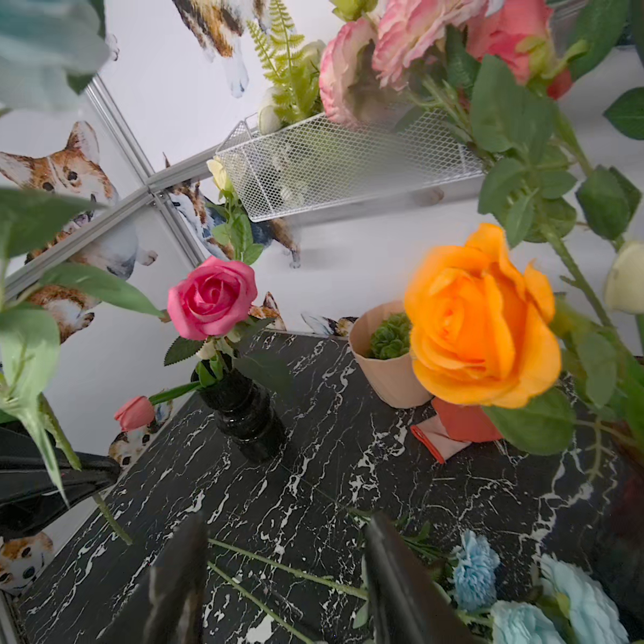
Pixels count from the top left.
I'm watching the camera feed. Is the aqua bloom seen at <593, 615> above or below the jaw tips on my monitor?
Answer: below
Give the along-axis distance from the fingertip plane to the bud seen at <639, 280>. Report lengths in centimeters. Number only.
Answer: 14.3
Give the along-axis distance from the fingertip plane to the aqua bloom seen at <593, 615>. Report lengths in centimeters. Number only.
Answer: 10.5
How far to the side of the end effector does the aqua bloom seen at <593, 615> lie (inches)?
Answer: right by 9.8
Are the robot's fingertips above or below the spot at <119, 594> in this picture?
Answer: above
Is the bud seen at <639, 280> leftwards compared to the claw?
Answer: no
